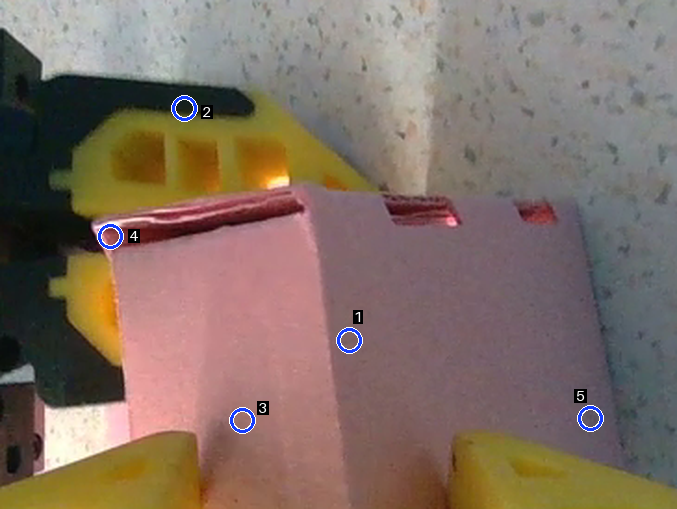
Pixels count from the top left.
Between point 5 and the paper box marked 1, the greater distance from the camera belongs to point 5.
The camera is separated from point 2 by 136 mm.
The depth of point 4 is 100 mm.
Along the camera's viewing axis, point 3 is 91 mm out.
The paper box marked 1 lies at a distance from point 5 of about 84 mm.
